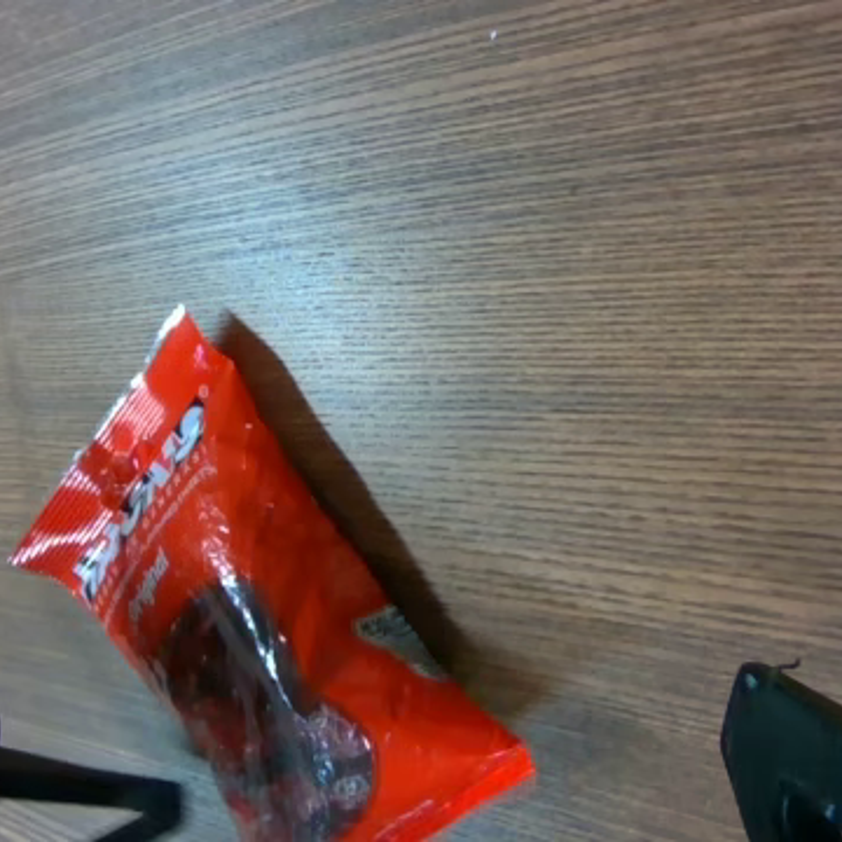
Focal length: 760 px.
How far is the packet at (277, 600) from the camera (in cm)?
23.2
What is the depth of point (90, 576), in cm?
24.2
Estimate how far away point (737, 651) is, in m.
0.18
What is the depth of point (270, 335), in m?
0.23
